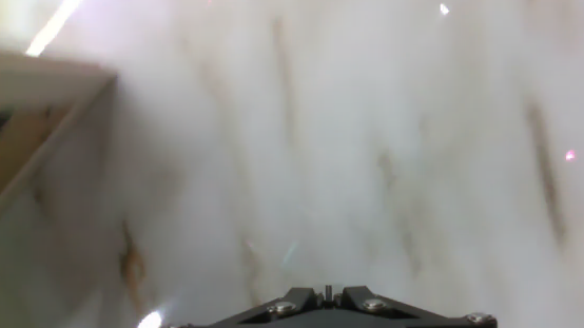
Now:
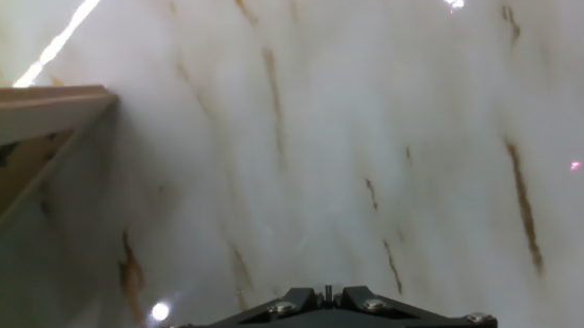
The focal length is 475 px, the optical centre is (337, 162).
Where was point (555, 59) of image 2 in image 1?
[570, 20]
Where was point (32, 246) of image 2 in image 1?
[26, 237]
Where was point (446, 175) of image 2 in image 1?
[464, 144]
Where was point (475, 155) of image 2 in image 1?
[493, 122]
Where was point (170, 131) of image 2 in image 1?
[172, 109]
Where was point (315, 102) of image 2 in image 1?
[325, 74]
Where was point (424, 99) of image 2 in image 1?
[438, 66]
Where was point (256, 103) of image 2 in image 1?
[263, 77]
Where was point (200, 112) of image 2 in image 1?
[204, 88]
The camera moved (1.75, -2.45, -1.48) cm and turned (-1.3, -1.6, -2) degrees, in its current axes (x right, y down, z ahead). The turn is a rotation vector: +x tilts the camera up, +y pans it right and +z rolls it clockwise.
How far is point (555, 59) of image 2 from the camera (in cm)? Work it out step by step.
Match in image 1: (570, 20)
Lens distortion: small
With the camera's turn undone = (570, 20) rotated by (1.3, 1.6, 2) degrees = (594, 15)
Shift in y = 15 - 59 = -44 px
Pixels from centre = 15 - 162 = -147 px
Depth = (focal length * move down - pixels from centre * move ahead) / shift = (475 * (-2.45) - (-147) * (-1.48)) / (-44) = (-1163.75 - 217.56) / (-44) = -1381.31 / (-44) = 31.4 cm
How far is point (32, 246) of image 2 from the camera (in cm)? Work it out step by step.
Match in image 1: (26, 237)
Lens distortion: small
With the camera's turn undone = (26, 237) rotated by (1.3, 1.6, 2) degrees = (43, 214)
Shift in y = 214 - 246 = -32 px
Pixels from centre = 214 - 162 = 52 px
Depth = (focal length * move down - pixels from centre * move ahead) / shift = (475 * (-2.45) - 52 * (-1.48)) / (-32) = (-1163.75 - (-76.96)) / (-32) = -1086.79 / (-32) = 34.0 cm
